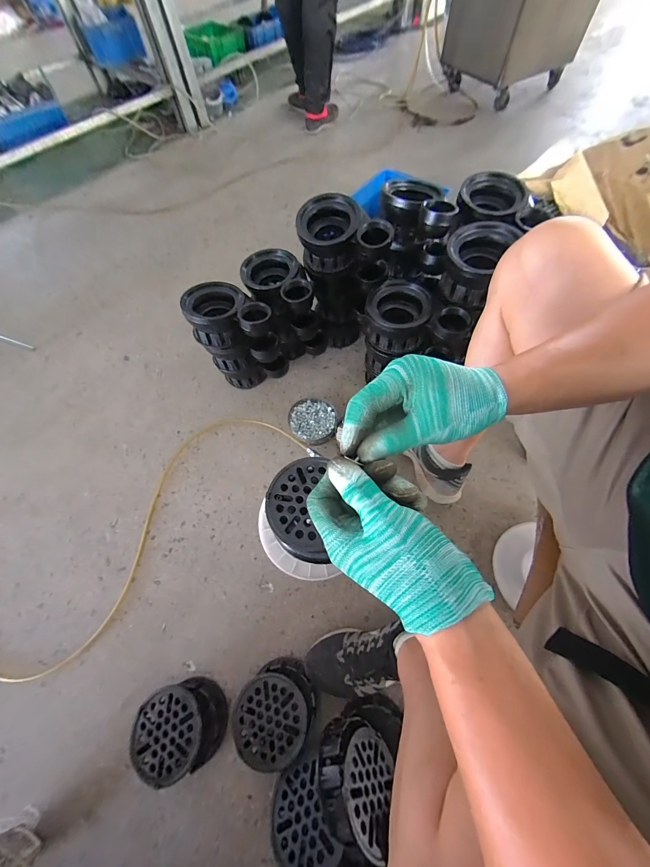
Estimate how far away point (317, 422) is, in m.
0.84
